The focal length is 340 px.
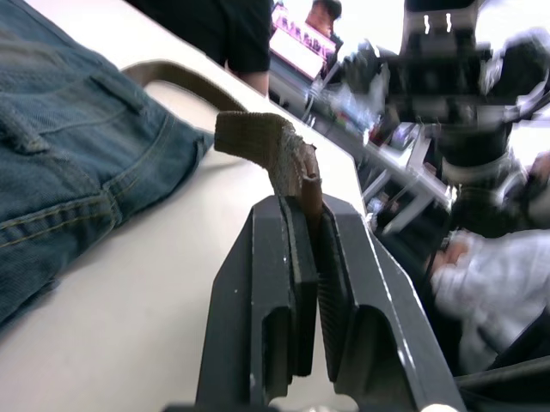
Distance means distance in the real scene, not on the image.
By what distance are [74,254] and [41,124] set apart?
0.103 meters

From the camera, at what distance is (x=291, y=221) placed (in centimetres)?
7.3

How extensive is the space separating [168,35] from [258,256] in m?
0.650

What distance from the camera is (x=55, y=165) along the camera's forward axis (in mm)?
178

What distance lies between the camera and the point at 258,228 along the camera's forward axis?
0.070 metres

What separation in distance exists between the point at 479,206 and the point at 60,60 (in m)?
0.434

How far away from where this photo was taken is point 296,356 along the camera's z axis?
67 mm

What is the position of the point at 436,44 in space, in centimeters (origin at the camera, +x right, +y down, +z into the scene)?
(9.7, -9.6, 19.7)

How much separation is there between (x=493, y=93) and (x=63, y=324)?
266 millimetres

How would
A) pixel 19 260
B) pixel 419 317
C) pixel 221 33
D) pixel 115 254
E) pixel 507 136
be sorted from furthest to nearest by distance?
pixel 221 33
pixel 507 136
pixel 115 254
pixel 19 260
pixel 419 317

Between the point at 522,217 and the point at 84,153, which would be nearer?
the point at 84,153

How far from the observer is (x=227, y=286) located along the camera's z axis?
63 millimetres

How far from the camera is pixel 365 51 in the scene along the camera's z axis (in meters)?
0.215

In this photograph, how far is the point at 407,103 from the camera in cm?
21.9

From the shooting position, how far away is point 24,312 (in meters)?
0.147

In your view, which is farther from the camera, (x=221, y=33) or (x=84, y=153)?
(x=221, y=33)

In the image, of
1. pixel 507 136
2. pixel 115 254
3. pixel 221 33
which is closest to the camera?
pixel 115 254

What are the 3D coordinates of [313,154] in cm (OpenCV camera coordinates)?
(1.0, -1.2, 8.3)

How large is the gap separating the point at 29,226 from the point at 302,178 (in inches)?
5.45

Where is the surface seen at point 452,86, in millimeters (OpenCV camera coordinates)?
(108, -72, 201)

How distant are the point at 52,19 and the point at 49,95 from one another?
19.1 centimetres

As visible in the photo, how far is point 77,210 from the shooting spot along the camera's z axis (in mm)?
174

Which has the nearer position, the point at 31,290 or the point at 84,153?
the point at 31,290
